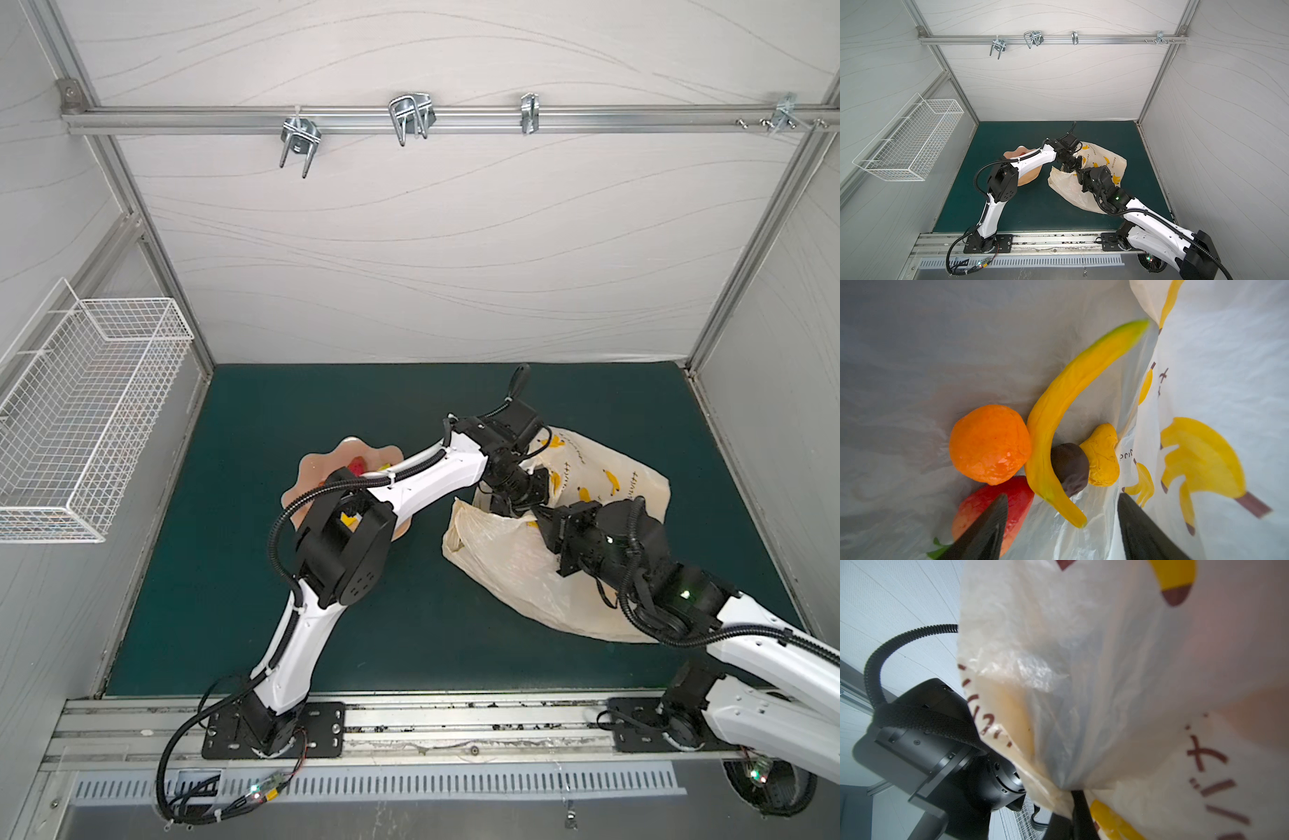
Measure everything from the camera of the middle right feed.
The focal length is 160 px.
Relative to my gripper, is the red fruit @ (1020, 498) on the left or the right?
left

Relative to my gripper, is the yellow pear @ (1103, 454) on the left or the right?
right

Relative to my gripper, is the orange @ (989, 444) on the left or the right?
left

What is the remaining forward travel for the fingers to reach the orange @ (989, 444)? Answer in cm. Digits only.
2.7

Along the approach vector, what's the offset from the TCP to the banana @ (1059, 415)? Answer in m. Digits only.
0.069

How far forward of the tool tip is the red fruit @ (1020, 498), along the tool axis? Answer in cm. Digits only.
3.3

